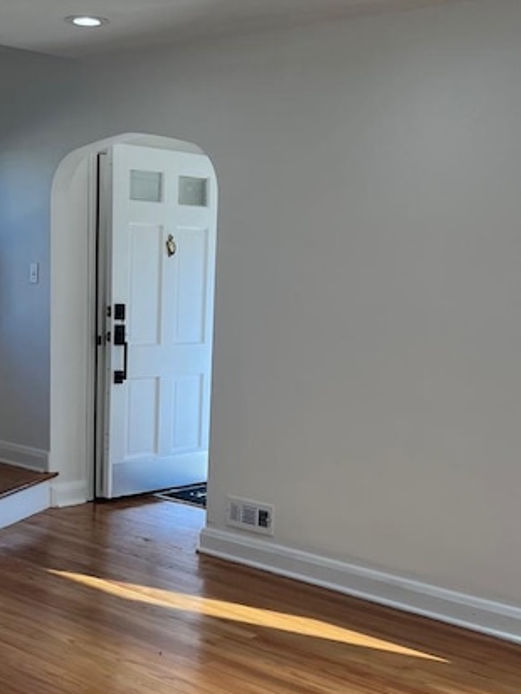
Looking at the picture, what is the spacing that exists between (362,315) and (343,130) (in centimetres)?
79

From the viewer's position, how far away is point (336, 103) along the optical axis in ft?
15.2

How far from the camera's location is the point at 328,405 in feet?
15.3

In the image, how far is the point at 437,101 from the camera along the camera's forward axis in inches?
171

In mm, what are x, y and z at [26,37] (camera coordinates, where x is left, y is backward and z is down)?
(1112, -5056, -1443)

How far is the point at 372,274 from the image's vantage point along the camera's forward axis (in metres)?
4.53

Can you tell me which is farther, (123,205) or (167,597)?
(123,205)

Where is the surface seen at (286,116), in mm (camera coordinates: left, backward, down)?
(-111, -4814, -1016)

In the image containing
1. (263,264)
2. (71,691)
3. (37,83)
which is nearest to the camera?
(71,691)

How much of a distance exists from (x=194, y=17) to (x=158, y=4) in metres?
0.28

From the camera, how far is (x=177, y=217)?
6398 mm

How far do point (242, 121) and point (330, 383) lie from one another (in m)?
1.30

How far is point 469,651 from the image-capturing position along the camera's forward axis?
394cm

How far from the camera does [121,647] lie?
3760 mm

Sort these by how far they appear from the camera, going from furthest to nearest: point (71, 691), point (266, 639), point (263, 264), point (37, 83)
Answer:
point (37, 83), point (263, 264), point (266, 639), point (71, 691)

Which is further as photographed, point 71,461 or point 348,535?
point 71,461

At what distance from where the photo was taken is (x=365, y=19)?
14.9 feet

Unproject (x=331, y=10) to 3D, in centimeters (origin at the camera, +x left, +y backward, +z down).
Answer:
(-28, -445, -135)

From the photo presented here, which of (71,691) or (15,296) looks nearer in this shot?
(71,691)

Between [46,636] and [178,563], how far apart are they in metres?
1.16

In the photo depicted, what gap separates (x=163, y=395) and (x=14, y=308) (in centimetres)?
105

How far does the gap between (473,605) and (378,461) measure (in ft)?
2.43

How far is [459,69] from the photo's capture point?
14.0 ft
